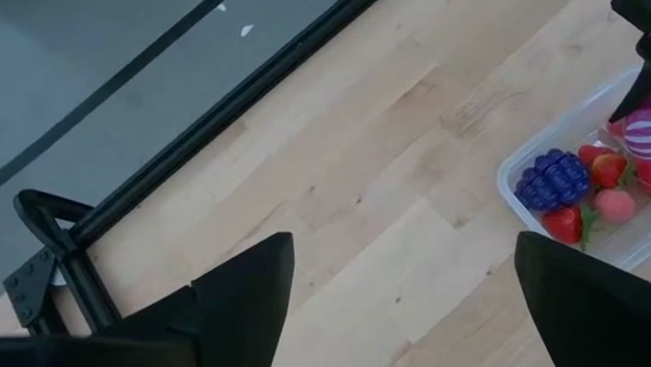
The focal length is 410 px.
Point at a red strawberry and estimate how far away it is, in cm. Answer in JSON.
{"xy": [608, 167], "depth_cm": 33.1}
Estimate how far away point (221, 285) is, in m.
0.074
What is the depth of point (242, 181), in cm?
43.4
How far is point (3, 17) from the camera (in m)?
1.849
